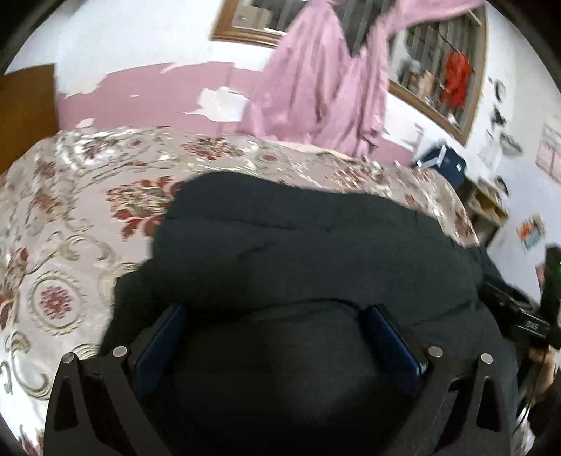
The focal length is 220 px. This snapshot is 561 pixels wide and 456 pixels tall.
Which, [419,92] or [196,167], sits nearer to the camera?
[196,167]

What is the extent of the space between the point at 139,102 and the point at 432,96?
1.619 meters

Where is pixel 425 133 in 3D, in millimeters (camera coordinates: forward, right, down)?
(957, 904, -680)

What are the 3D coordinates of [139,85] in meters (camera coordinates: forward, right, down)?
(0.613, -0.611, -0.706)

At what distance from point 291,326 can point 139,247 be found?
0.619 feet

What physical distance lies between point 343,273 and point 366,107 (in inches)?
39.11

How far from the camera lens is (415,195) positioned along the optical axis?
85.0 cm

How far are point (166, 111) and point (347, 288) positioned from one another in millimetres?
1021

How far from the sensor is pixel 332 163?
77.6 centimetres

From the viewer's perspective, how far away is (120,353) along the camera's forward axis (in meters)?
0.060

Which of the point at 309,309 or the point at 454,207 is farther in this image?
the point at 454,207

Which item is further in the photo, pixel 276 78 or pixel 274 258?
pixel 276 78

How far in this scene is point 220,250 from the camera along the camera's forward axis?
0.128 meters

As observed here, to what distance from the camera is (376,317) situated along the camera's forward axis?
3.90 inches

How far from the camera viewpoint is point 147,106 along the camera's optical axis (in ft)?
2.266

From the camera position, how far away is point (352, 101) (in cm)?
77.8

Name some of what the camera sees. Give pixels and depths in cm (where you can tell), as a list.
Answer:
- large dark padded garment [315, 253]: 13.4 cm
- shelf [487, 203]

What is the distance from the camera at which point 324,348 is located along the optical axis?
0.302 feet
